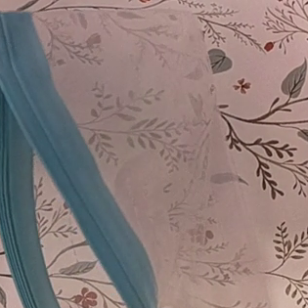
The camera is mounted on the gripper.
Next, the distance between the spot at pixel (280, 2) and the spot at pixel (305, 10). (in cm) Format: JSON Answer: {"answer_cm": 2.0}
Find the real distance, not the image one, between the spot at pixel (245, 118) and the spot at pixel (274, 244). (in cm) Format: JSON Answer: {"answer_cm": 8.3}
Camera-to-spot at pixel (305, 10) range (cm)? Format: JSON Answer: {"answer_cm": 22.1}
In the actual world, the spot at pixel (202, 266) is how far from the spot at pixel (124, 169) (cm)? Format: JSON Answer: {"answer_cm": 8.1}
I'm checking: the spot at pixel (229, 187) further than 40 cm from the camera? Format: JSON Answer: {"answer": false}
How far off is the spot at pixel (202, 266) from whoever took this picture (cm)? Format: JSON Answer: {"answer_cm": 20.1}
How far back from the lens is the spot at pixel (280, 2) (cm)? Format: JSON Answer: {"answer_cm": 22.5}
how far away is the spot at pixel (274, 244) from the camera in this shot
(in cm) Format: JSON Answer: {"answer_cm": 19.7}
